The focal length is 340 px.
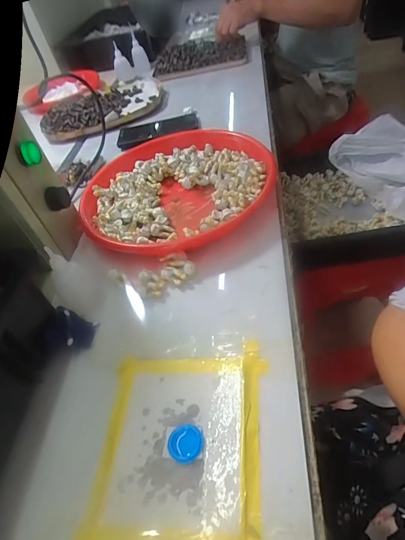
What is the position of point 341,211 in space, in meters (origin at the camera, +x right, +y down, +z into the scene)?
(0.328, -0.137, 0.796)

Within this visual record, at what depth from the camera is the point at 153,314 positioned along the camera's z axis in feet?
1.288

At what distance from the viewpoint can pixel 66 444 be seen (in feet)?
1.005

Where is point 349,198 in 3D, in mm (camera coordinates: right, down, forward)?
(353, -172, 811)

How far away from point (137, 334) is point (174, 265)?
0.094 metres

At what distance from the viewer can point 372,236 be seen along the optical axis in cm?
63.0

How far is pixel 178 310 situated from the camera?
1.276ft

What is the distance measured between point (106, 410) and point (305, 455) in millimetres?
180

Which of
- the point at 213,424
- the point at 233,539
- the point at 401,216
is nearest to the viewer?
the point at 233,539

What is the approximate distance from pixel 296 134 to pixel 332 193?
0.515 metres

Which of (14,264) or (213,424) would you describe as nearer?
(213,424)

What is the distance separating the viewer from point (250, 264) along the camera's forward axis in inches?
16.28

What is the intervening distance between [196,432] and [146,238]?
0.860ft

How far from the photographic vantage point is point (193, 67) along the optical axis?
0.916 m

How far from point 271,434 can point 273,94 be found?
116.0 cm

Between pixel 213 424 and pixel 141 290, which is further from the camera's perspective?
pixel 141 290

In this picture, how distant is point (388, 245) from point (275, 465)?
0.529 metres

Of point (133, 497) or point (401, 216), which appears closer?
point (133, 497)

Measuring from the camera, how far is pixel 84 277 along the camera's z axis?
396 mm

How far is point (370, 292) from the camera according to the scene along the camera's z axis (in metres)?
0.778

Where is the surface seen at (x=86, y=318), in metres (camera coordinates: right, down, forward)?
(-0.136, 0.057, 0.403)

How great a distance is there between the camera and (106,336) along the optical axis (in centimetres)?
38.1

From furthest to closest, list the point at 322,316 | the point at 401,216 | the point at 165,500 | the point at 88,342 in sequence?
the point at 322,316
the point at 401,216
the point at 88,342
the point at 165,500
